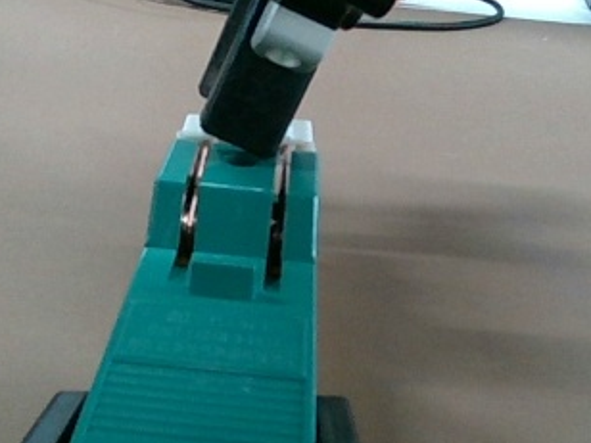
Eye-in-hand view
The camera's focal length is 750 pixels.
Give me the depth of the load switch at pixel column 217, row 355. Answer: The depth is 0.15 m.
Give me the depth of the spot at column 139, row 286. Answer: The depth is 0.17 m.
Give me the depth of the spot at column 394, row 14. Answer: The depth is 0.57 m.
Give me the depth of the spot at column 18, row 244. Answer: The depth is 0.24 m.
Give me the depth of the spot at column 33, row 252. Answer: The depth is 0.23 m.
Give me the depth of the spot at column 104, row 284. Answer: The depth is 0.22 m.
